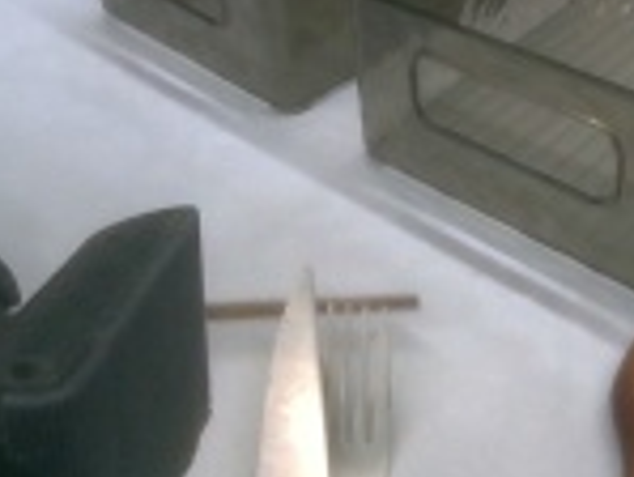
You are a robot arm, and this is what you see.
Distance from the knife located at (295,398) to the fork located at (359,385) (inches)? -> about 1.2 in
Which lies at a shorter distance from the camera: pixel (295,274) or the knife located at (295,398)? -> the knife located at (295,398)
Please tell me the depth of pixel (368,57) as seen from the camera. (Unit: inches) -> about 13.2 in
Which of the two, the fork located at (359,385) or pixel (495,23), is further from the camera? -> pixel (495,23)
